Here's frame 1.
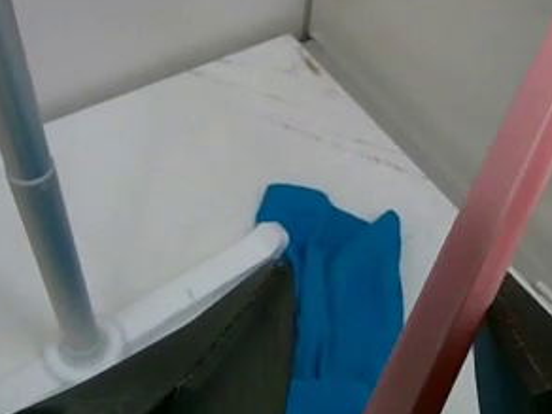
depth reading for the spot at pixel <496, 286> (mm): 115
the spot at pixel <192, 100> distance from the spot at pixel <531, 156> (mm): 690
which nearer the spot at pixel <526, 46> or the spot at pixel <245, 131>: spot at pixel <526, 46>
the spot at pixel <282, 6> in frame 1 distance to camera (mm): 835
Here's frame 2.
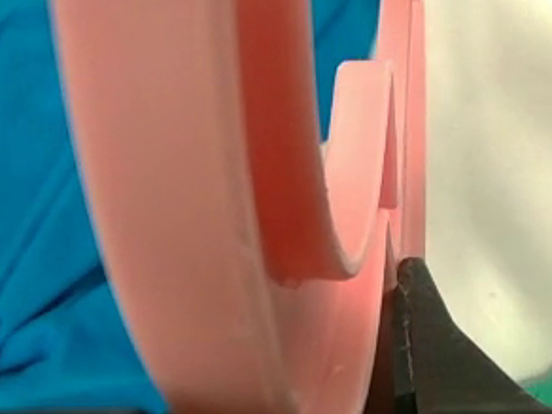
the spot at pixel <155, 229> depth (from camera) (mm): 42
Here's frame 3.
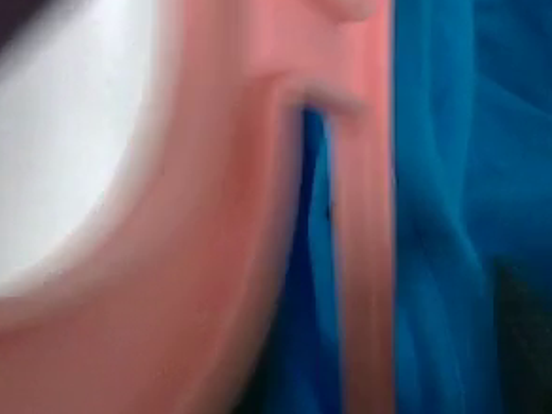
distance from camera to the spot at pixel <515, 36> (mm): 271
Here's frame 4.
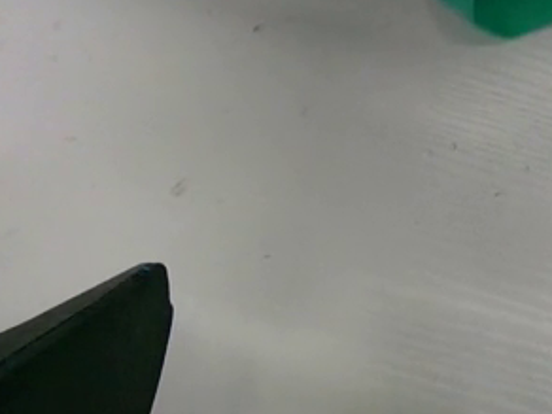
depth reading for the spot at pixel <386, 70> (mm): 249
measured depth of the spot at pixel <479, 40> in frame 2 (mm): 422
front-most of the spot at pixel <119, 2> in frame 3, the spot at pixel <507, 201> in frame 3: spot at pixel <507, 201> in frame 3
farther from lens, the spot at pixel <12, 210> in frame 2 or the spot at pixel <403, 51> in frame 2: spot at pixel <12, 210> in frame 2
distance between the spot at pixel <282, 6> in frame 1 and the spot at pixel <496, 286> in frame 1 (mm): 758
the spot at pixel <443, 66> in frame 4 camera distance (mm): 244
